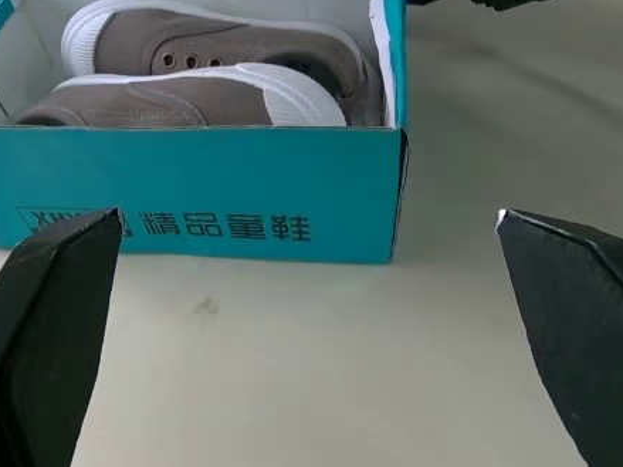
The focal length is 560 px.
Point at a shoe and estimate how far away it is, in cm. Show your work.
Position in the image: (247, 94)
Opposite edges: (48, 97), (328, 94)
Apparent span = √((328 − 48)² + (97 − 94)²) = 280 px
Physical span ≈ 12.6 cm
Depth = focal length × physical span ÷ apparent span = 560 × 12.6 ÷ 280 = 25.2 cm
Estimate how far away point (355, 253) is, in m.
0.241
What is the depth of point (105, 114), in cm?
24.8
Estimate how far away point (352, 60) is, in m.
0.264
